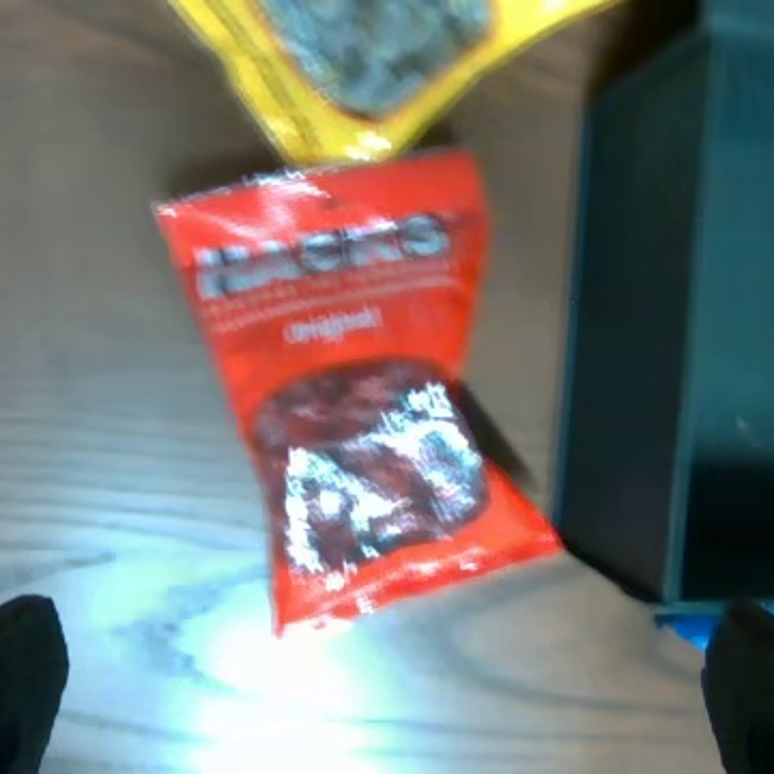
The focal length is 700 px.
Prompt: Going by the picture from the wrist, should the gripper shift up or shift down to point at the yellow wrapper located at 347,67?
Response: up

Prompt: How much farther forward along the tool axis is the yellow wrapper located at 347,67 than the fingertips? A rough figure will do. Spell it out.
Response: eight inches

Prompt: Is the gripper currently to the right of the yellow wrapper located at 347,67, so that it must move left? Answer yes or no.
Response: yes

